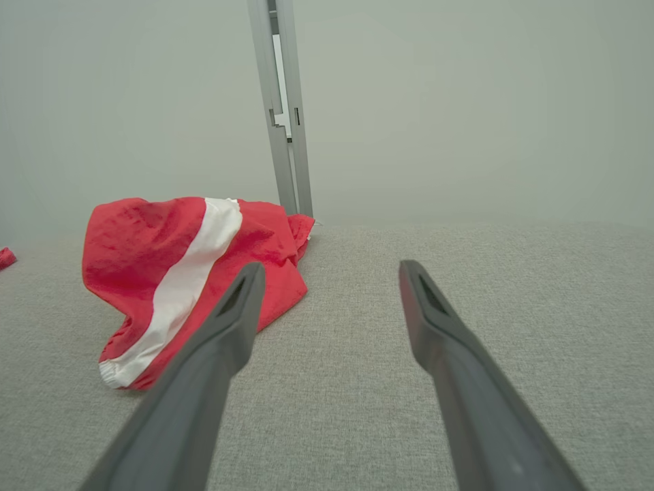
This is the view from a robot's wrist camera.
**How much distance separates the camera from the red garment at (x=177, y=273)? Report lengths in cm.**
28 centimeters

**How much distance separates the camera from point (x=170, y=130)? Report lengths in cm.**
74 centimeters

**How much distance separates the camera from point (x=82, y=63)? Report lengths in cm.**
69 centimeters

